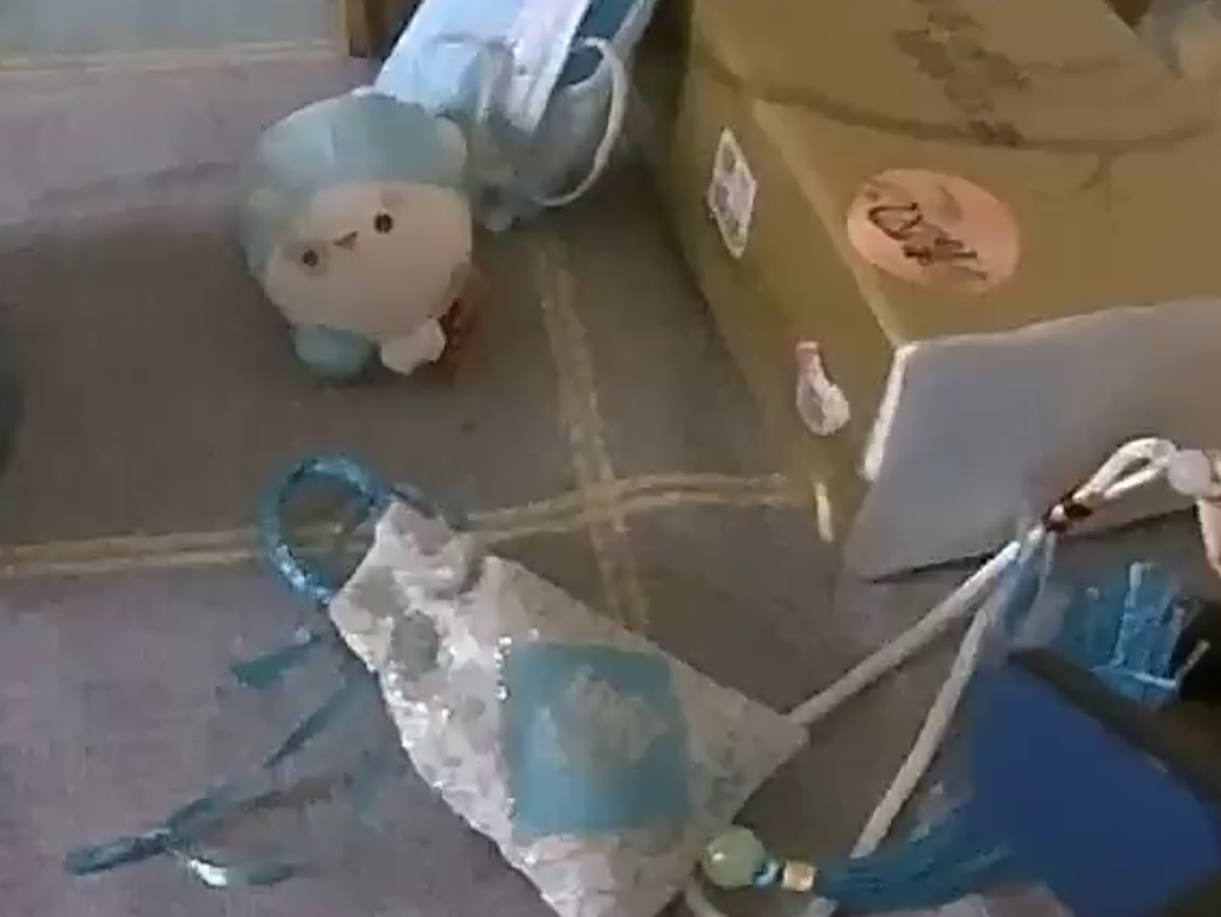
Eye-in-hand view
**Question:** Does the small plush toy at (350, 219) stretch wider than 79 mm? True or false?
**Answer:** false

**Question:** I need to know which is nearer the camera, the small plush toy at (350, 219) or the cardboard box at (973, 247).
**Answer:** cardboard box

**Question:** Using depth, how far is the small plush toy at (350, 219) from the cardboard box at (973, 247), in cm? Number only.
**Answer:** 11.4

